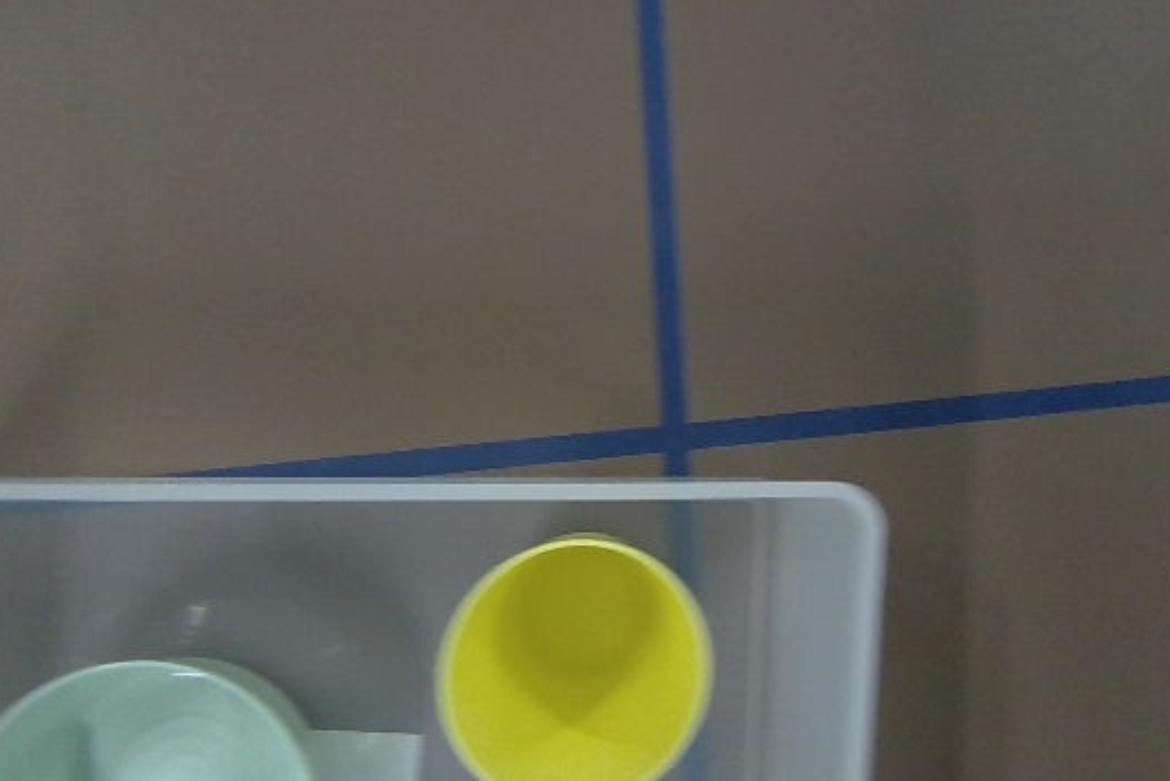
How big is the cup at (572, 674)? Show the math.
Real span ~ 9.0 cm
Edges: (474, 773), (673, 574)
Span in pixels = sqrt((673 - 474)**2 + (773 - 574)**2) = 281 px
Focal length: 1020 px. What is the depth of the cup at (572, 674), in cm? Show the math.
Distance from the camera = focal length * real span / span in pixels = 1020 * 9.0 / 281 = 32.7 cm
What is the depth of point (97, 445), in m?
0.380
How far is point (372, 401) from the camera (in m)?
0.386
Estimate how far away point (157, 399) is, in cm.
38.3
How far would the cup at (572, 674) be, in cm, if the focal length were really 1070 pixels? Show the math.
Distance from the camera = focal length * real span / span in pixels = 1070 * 9.0 / 281 = 34.3 cm
